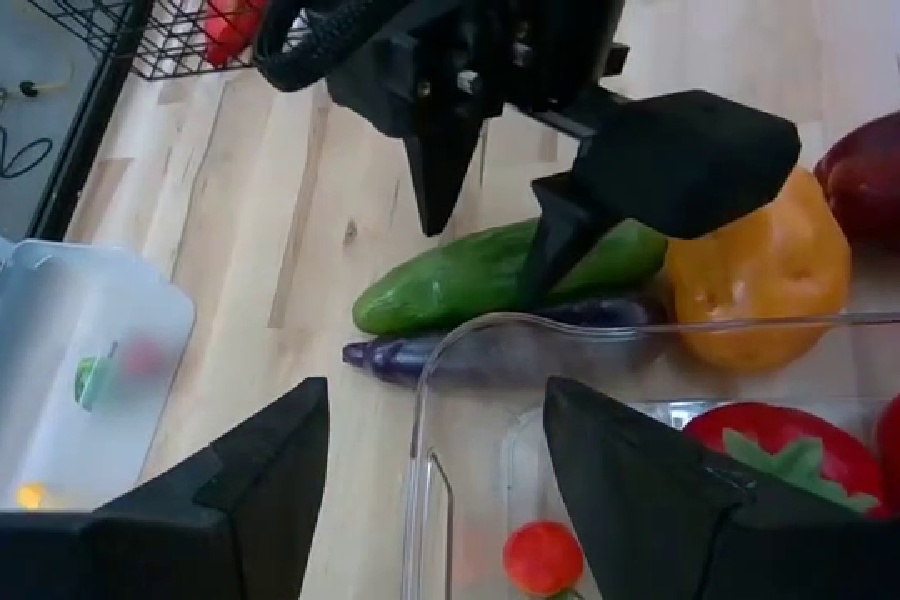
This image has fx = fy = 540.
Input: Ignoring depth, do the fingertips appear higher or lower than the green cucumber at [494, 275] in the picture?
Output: Lower
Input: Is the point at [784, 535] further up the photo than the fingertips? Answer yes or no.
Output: No
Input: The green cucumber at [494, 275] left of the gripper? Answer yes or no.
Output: No
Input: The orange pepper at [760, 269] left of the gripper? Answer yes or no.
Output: No
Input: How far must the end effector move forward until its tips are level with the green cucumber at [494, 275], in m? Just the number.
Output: 0.164
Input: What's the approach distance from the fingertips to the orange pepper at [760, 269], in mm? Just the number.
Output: 104
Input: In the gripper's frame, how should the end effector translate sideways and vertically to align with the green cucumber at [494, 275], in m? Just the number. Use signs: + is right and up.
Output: 0.042, -0.024
